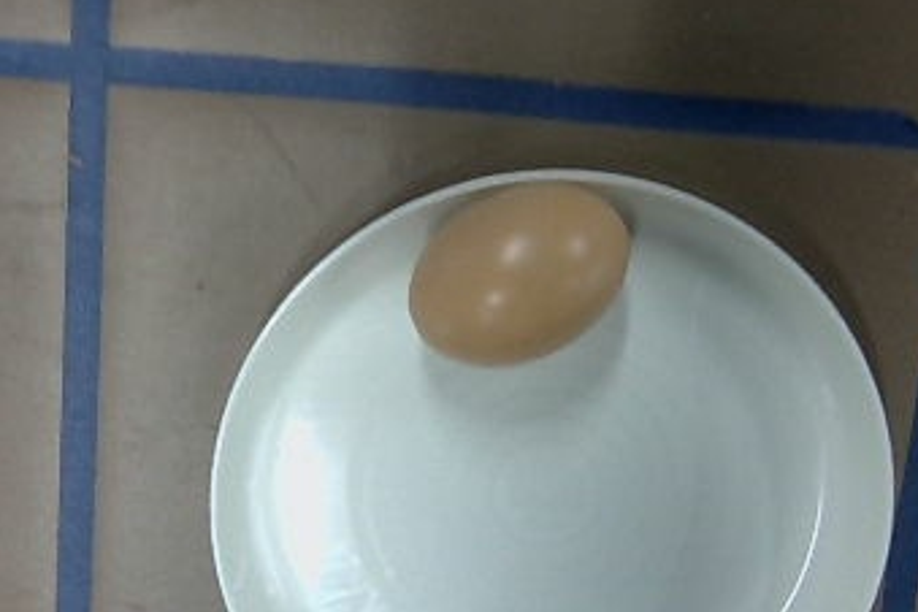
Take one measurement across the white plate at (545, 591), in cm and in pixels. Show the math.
True size ~ 18.2 cm
Opposite edges: (212, 496), (889, 496)
Size in pixels = 889 - 212 = 677 px
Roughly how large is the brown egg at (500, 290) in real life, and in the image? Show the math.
True size ~ 5.5 cm
Opposite edges: (441, 350), (596, 195)
Size in pixels = sqrt((596 - 441)**2 + (350 - 195)**2) = 219 px
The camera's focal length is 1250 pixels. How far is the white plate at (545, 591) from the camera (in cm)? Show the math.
Depth = focal length * true size / size in pixels = 1250 * 18.2 / 677 = 33.6 cm
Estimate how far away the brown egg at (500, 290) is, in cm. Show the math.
Depth = focal length * true size / size in pixels = 1250 * 5.5 / 219 = 31.4 cm
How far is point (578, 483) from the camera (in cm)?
34.9
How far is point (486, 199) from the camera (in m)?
0.313
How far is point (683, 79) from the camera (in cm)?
33.2
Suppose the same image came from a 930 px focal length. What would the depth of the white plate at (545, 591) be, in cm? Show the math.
Depth = focal length * true size / size in pixels = 930 * 18.2 / 677 = 25.0 cm
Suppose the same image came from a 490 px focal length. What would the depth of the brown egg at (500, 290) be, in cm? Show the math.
Depth = focal length * true size / size in pixels = 490 * 5.5 / 219 = 12.3 cm
